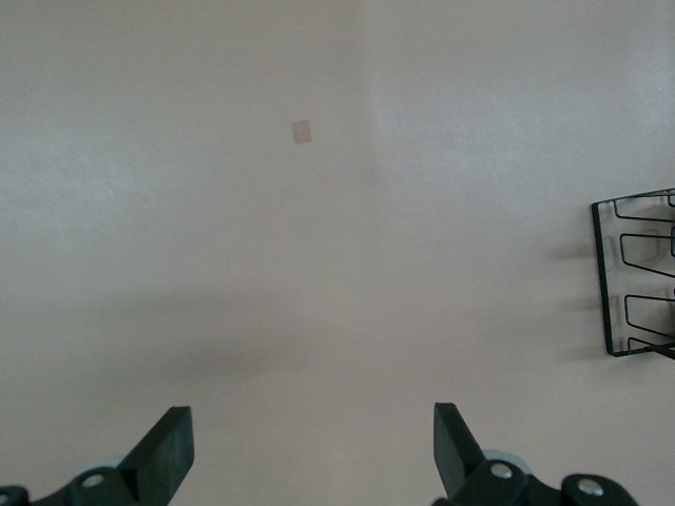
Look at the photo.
Estimate how far from the lens the surface at (232, 345) is.
Around 58.5 centimeters.
What's the as-the-crow-flies distance from the surface at (232, 345) to the surface at (657, 366)?
My estimate is 62.2 centimeters.
Has the surface at (563, 75) got more than 100 centimeters of space between it and the camera? True or false?
False.
What is the depth value of the surface at (657, 366)?
Close to 59.6 centimeters.
Tell me the distance from the viewpoint to the surface at (229, 254).
Approximately 57.1 centimeters.
Depth to the surface at (542, 205), please.
56.9 centimeters from the camera.
How far is the surface at (563, 75) to the surface at (229, 254)?
Somewhere around 52.0 centimeters.
Estimate how far from the lens the surface at (446, 65) is.
The camera is 54.8 centimeters from the surface at (446, 65).
